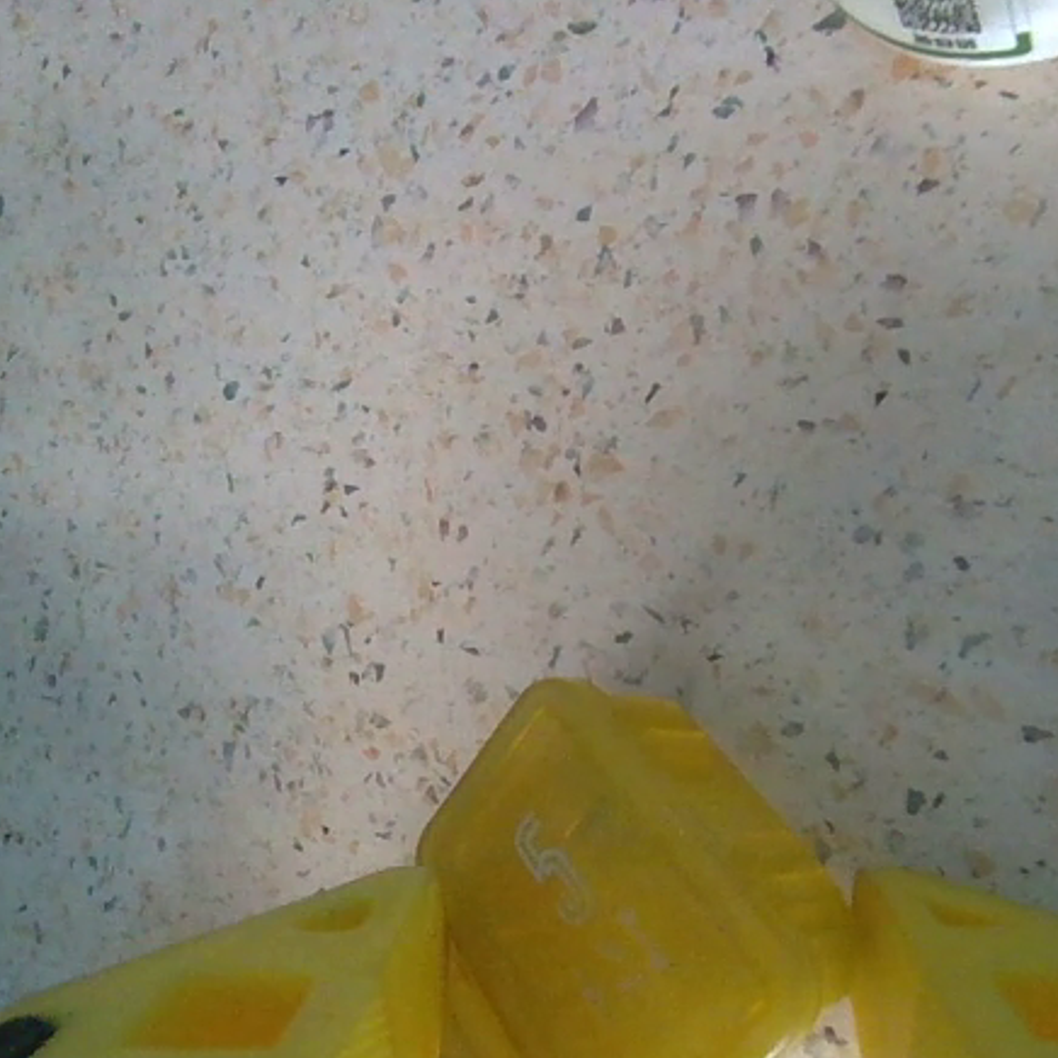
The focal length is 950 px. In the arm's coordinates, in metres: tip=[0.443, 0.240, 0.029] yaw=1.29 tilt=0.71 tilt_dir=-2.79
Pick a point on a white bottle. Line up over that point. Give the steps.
White bottle: at (940, 15)
Going straight down, the gripper lands at: (648, 918)
Gap right in the image ≈ 0.031 m
Gap up in the image ≈ 0.085 m
Image right, in the arm's axes = (cos(yaw), sin(yaw)) = (cos(1.29), sin(1.29)) = (0.277, 0.961)
Image up, in the arm's axes = (-sin(yaw), cos(yaw)) = (-0.961, 0.277)
Move = gap right · image right + gap up · image up = 0.031 · (0.277, 0.961) + 0.085 · (-0.961, 0.277) = (-0.073, 0.053) m
New position = tip + move = (0.443, 0.240) + (-0.073, 0.053) = (0.370, 0.293) m
Distance to move = √((-0.073)² + 0.053²) = 0.090 m
Lined up to begin with (within 0.02 m)? 0.090 ≥ 0.02, so no
